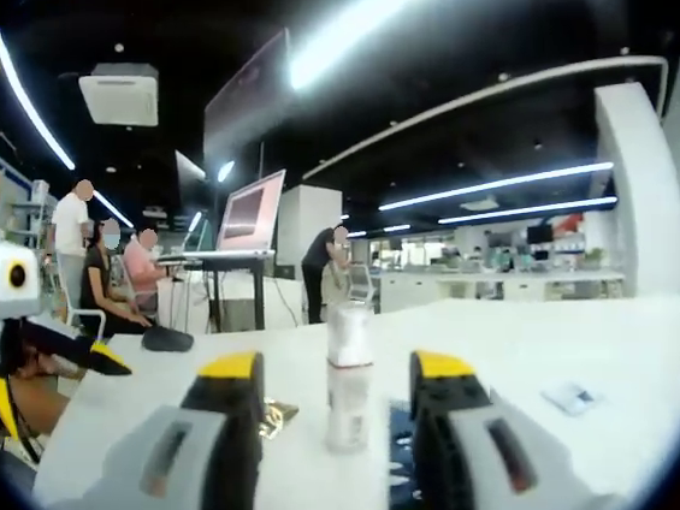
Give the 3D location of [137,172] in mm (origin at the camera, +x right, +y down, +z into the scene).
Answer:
(-3935, -1564, 3549)

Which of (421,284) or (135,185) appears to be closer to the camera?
(421,284)

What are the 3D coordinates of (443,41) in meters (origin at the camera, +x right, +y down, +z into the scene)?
(0.929, -1.860, 1.475)

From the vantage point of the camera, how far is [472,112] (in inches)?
95.23

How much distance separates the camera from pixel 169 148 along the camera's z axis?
298.5cm

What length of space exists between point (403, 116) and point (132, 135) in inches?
150.83

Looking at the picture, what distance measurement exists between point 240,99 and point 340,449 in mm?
948

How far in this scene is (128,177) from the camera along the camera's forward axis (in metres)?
3.668

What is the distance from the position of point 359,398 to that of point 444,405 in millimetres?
104

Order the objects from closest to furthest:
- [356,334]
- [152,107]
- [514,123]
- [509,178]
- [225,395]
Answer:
[225,395] < [356,334] < [152,107] < [514,123] < [509,178]

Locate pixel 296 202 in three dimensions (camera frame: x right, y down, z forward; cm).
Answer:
(-87.0, -105.1, 494.9)

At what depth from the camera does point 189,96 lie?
79.93 inches

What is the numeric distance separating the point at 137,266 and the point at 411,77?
3.140m

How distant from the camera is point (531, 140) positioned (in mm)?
2572

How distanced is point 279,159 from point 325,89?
1959 mm

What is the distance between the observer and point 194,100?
211.0 cm

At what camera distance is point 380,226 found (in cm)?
551.0

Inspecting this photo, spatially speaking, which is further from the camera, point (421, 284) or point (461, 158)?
point (461, 158)

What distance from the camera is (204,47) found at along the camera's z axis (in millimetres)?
1409

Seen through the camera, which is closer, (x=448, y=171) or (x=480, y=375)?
(x=480, y=375)

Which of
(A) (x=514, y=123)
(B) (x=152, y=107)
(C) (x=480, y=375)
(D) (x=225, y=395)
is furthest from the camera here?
(A) (x=514, y=123)

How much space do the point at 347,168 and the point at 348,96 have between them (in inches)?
77.10

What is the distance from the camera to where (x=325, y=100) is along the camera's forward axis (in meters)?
2.585
